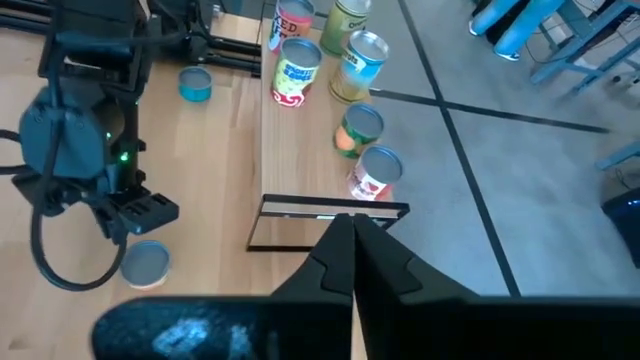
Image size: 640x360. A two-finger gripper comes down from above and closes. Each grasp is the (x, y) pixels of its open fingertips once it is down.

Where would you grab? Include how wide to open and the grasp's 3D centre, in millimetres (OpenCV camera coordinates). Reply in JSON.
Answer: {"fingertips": [[269, 59], [322, 78]], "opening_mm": 83, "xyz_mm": [-31, -166, 487]}

